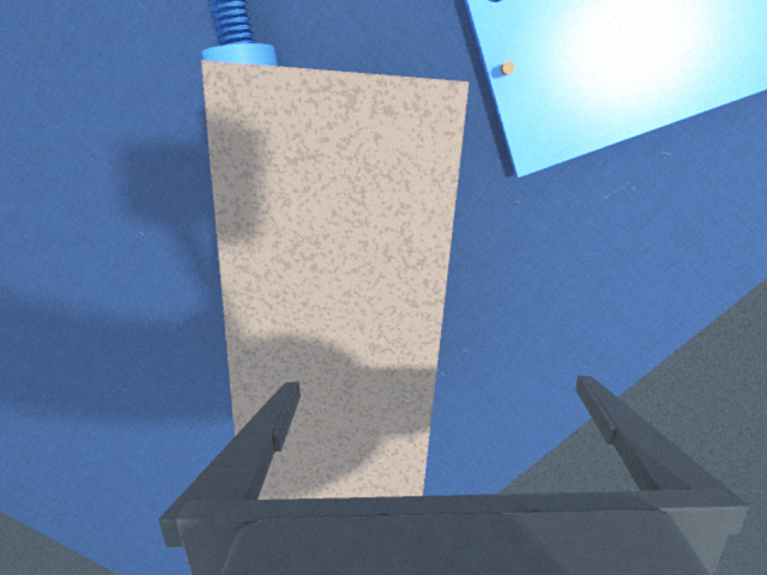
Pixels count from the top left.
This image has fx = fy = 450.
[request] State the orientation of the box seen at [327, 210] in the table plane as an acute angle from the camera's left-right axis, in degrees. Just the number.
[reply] 87
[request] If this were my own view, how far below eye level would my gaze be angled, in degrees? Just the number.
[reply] 67
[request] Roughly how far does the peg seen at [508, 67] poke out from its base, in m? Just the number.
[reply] 0.013
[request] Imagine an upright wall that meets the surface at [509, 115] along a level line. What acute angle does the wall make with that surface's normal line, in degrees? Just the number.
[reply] 0
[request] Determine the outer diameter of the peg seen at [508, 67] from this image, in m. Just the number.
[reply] 0.006
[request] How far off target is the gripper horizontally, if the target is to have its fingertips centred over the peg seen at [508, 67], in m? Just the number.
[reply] 0.118
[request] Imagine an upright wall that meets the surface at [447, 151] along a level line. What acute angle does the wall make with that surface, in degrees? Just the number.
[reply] 90
